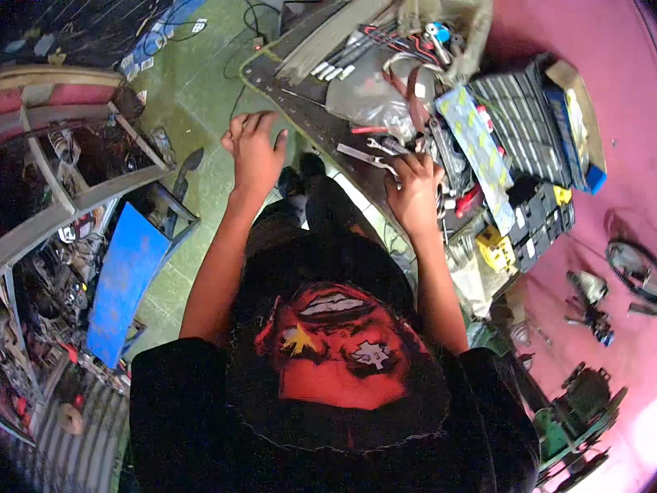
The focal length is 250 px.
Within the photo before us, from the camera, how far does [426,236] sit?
1.218 feet

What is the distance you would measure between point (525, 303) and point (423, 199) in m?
1.553

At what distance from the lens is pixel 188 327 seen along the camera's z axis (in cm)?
30.4

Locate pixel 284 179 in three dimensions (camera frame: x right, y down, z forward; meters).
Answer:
(-0.225, -0.340, 1.248)

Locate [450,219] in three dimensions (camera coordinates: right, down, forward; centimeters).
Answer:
(31.1, -6.9, 59.5)

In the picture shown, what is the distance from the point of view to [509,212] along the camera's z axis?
1.692 feet

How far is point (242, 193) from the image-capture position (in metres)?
0.362

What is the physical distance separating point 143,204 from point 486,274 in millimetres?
1656

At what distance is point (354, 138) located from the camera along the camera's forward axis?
0.634m

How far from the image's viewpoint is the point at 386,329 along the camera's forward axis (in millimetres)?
298

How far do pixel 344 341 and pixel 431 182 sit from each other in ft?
0.870

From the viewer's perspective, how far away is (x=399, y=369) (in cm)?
25.3

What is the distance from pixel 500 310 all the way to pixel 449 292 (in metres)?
1.261

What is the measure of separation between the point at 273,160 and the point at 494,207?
1.613 feet

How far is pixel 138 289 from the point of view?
871 millimetres

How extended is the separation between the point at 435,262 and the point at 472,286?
0.367m

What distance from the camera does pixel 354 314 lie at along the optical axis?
0.326 metres

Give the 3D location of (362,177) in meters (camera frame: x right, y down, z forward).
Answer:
(0.070, -0.145, 0.514)
